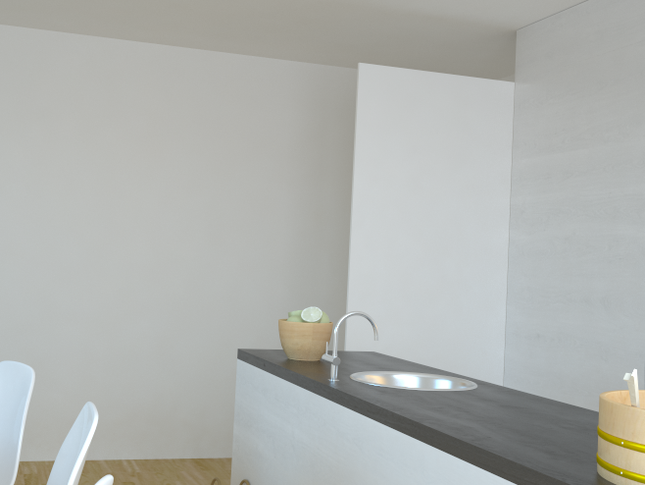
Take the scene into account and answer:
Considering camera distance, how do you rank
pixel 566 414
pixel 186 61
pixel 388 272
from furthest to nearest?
pixel 186 61, pixel 388 272, pixel 566 414

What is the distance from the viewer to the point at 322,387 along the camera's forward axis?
2613mm

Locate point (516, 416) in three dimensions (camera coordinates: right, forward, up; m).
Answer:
(0.48, 2.21, -0.43)

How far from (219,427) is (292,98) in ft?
7.47

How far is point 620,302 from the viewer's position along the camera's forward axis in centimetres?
411

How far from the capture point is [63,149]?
540 cm

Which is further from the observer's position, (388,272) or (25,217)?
(25,217)

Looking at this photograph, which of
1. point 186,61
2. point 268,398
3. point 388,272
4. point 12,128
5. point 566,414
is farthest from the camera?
point 186,61

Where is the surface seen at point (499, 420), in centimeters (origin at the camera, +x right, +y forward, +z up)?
(42, 213, -43)

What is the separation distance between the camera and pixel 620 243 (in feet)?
13.5

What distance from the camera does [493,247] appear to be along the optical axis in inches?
195

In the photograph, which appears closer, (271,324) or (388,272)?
(388,272)

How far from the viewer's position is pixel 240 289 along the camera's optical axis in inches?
229

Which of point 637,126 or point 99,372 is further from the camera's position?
point 99,372

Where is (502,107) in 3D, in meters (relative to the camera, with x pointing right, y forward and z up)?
(1.02, 4.97, 0.76)

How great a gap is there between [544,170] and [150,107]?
8.29 feet

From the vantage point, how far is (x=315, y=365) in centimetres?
306

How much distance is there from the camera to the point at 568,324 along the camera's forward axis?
4449mm

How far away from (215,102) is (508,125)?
1952 millimetres

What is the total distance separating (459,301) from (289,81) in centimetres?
205

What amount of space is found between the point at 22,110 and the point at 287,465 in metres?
3.40

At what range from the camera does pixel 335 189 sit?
607 cm

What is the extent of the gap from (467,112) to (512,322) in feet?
3.92
